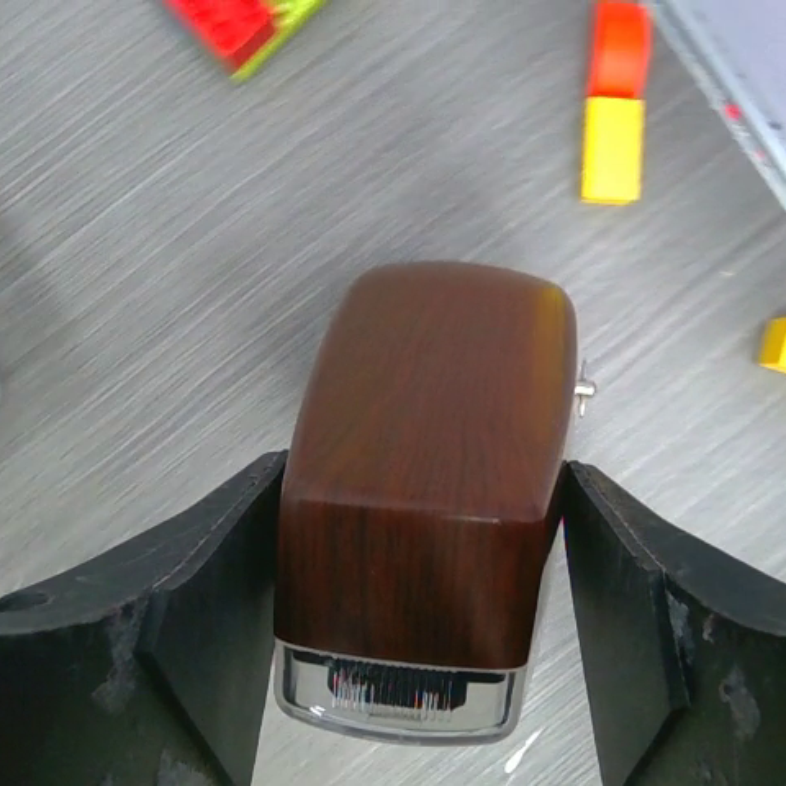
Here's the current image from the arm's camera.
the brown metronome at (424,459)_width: 4.7 cm
